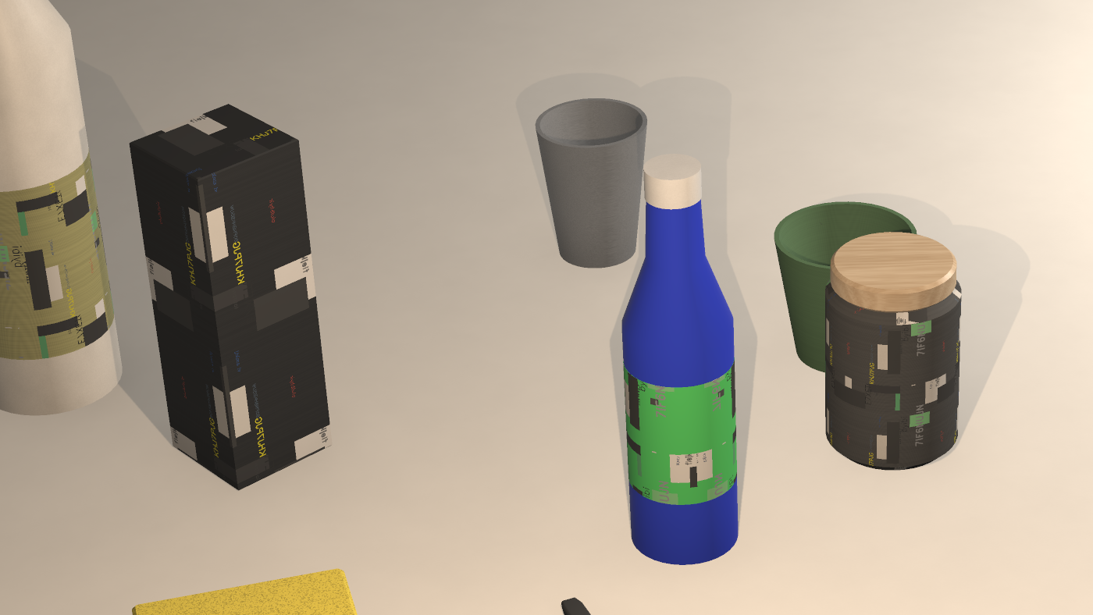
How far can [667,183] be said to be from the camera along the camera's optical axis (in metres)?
1.40

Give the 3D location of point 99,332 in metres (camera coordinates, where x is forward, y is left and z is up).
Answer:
(1.674, 0.274, -0.016)

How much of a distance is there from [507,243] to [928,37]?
43.8cm

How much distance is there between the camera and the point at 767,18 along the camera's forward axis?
213.3 centimetres

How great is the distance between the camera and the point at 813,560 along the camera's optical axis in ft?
4.92

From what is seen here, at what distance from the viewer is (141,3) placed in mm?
2224

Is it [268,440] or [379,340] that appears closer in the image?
[268,440]

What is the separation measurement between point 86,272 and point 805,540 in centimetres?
46.7

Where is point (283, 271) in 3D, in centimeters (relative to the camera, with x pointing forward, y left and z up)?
(155.4, 15.0, 2.0)

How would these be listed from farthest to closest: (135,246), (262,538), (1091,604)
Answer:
(135,246) > (262,538) > (1091,604)

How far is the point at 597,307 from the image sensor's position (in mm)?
1755

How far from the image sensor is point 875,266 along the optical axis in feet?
5.04

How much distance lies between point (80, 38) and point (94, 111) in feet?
0.46

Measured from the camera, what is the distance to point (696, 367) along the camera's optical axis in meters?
1.44

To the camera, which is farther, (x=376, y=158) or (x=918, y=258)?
(x=376, y=158)

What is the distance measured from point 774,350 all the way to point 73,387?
43.3 centimetres

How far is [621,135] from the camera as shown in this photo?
71.11 inches
